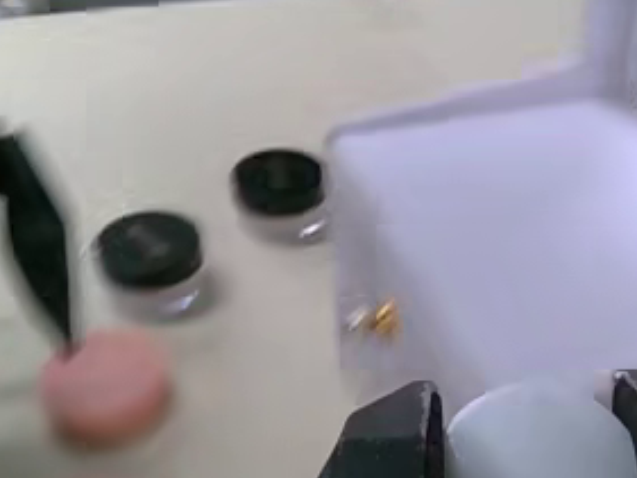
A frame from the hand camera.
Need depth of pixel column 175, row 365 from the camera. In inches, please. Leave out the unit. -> 17
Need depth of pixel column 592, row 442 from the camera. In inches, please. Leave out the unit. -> 3
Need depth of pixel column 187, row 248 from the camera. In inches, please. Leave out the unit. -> 18
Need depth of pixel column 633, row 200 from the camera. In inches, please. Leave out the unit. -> 12
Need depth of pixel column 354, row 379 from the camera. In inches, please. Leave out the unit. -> 15
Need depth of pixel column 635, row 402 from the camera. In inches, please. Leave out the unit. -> 3
